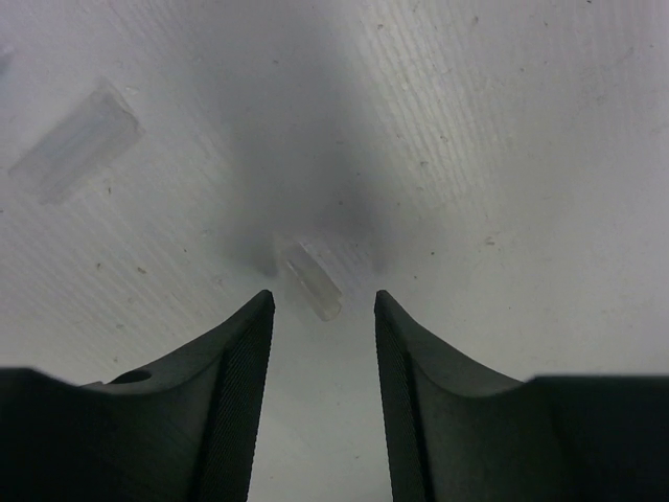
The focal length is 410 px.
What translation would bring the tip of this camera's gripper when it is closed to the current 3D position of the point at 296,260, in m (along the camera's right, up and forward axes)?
(-0.009, 0.022, 0.008)

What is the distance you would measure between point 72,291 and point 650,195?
0.224m

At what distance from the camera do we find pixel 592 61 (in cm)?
12.5

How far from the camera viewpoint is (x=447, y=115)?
0.131 m

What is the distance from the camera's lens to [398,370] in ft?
0.310

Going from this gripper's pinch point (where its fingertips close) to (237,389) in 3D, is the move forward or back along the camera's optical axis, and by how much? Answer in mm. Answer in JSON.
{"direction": "back", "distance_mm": 47}

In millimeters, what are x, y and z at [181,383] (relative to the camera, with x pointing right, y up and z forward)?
(-29, -23, 73)

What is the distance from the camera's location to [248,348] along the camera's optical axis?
112 millimetres

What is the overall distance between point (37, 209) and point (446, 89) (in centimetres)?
14.4

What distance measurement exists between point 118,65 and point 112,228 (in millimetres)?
56

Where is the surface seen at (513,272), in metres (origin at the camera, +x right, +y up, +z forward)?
(0.070, -0.007, 0.165)

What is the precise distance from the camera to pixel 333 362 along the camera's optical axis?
18.5 cm

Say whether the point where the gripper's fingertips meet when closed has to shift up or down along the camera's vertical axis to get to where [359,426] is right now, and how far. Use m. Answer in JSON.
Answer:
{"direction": "down", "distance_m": 0.064}

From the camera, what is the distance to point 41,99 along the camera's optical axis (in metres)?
0.122

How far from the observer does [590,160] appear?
14.2 centimetres

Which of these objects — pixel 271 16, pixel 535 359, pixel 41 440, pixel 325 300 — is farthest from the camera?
pixel 535 359

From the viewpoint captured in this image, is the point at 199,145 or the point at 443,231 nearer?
the point at 199,145

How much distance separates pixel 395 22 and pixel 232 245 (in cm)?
9.2

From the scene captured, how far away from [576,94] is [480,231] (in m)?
0.054

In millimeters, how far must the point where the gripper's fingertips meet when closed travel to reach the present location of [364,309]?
28

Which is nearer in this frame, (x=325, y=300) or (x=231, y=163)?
(x=231, y=163)

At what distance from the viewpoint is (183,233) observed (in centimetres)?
14.8

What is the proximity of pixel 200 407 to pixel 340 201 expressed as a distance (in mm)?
88

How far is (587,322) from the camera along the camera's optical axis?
181mm

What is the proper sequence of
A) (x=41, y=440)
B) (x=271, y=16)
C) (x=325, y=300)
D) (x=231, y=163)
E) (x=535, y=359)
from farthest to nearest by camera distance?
(x=535, y=359), (x=325, y=300), (x=231, y=163), (x=271, y=16), (x=41, y=440)

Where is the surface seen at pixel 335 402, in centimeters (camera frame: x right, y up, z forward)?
(-0.3, -7.2, 19.9)

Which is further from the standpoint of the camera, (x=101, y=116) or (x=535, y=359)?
(x=535, y=359)
